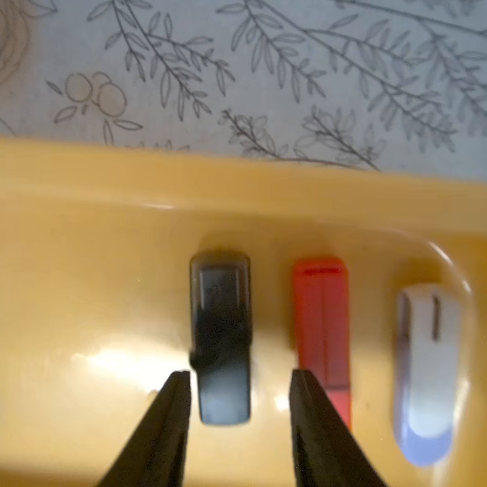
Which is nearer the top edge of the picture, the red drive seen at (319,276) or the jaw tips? The red drive seen at (319,276) is closer to the top edge than the jaw tips.
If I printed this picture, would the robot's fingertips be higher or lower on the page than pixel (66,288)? The robot's fingertips are lower in the picture.
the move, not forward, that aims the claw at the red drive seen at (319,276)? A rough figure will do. Lining up the fingers on the red drive seen at (319,276) means moving them 2cm to the right and 3cm up.
